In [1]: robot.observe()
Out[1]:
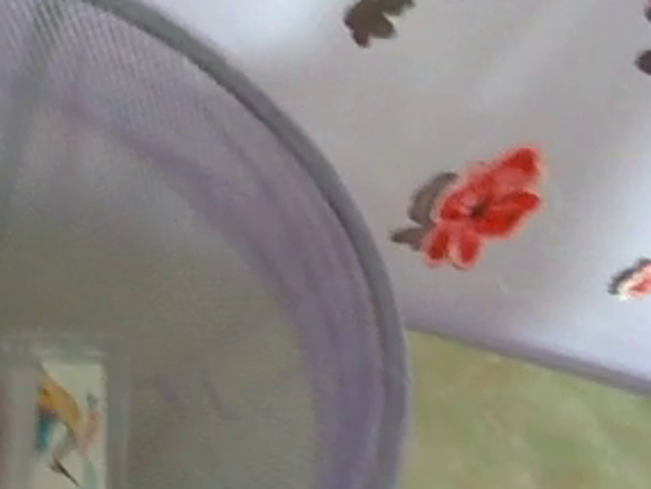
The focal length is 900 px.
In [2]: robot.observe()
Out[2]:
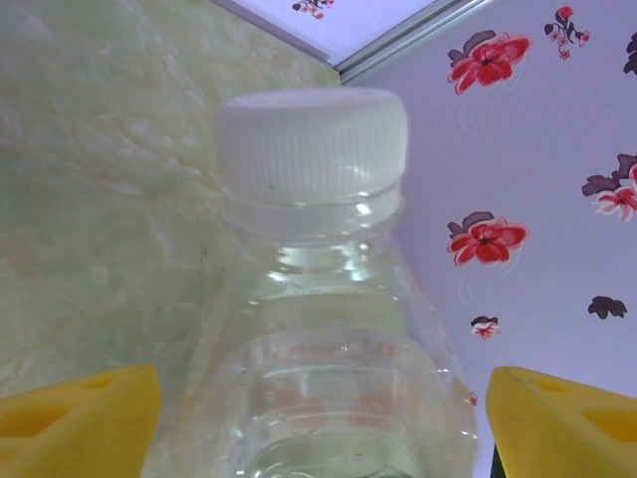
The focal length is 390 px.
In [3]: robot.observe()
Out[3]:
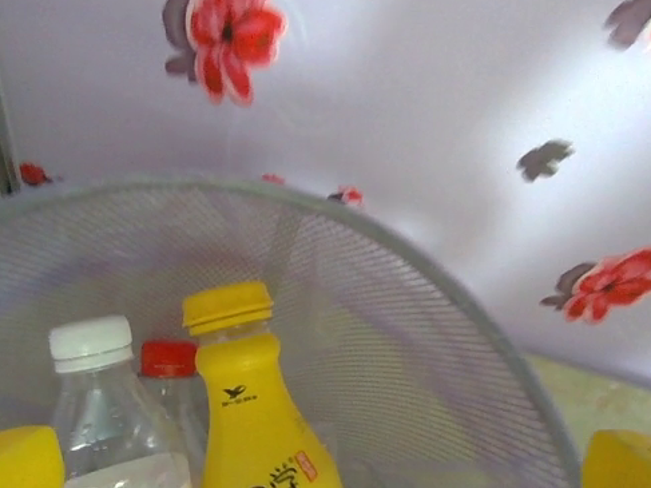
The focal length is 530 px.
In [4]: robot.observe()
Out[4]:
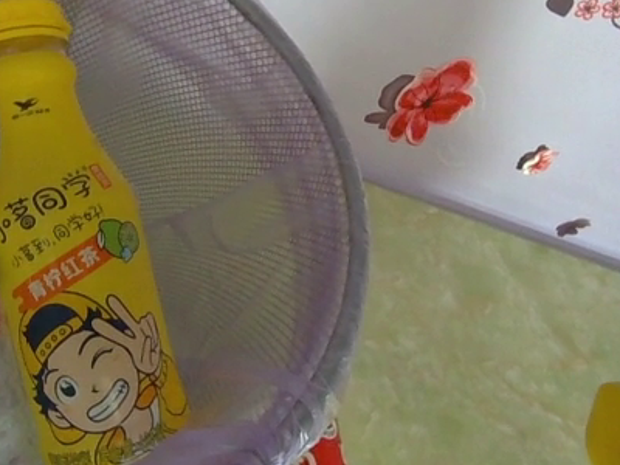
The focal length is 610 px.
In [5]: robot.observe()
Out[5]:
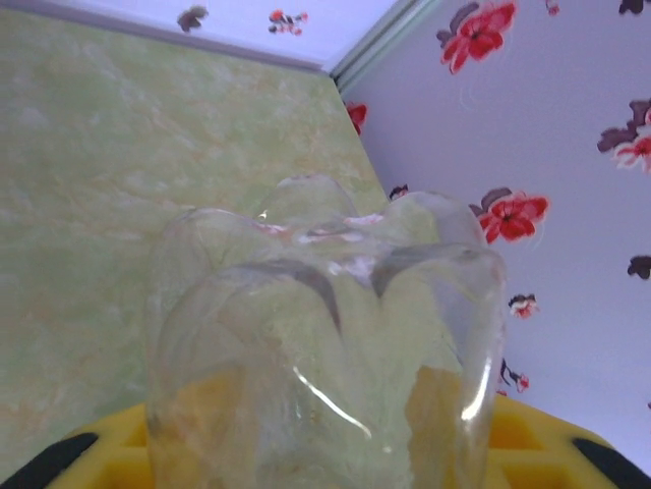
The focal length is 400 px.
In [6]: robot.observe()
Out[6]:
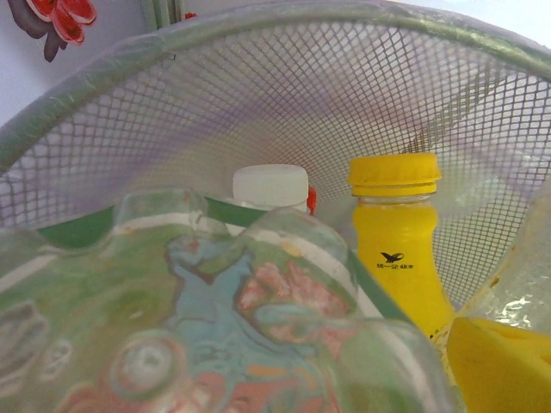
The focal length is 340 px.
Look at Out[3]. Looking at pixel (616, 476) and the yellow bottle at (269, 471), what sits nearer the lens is pixel (616, 476).
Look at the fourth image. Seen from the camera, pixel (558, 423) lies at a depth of 24.5in.
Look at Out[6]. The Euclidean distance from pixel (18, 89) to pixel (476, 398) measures 14.2in.
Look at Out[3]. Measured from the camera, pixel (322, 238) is 9.7in away.
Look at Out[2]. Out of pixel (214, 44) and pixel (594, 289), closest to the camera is pixel (214, 44).
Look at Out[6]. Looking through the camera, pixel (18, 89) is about 10.9in away.
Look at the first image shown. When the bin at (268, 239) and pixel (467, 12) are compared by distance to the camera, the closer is the bin at (268, 239).
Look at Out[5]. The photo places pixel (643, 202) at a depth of 19.6in.
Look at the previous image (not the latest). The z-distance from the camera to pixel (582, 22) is 19.9in.
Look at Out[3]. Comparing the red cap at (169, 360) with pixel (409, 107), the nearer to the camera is the red cap at (169, 360).
